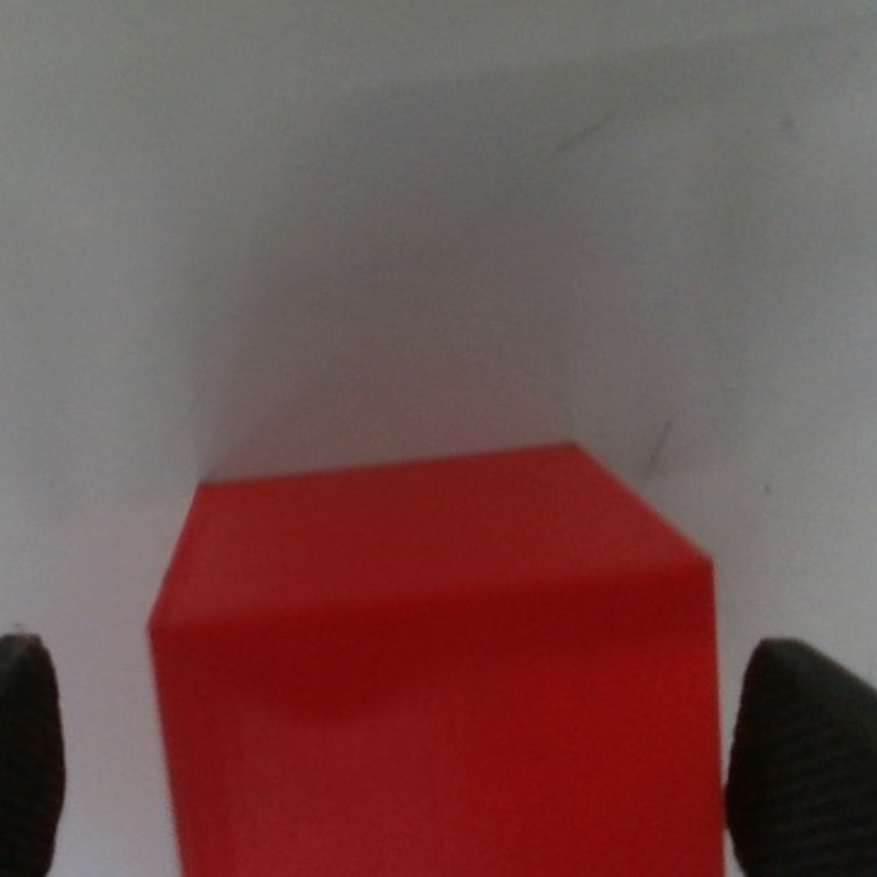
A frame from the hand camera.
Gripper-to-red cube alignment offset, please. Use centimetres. right 0.4 cm, up 1.8 cm
